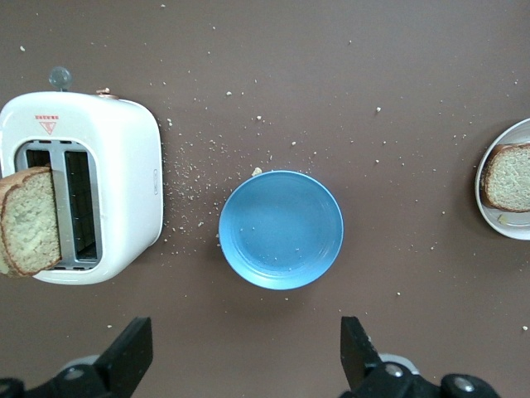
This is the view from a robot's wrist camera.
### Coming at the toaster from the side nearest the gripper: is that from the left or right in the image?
Right

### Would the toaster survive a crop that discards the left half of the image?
No

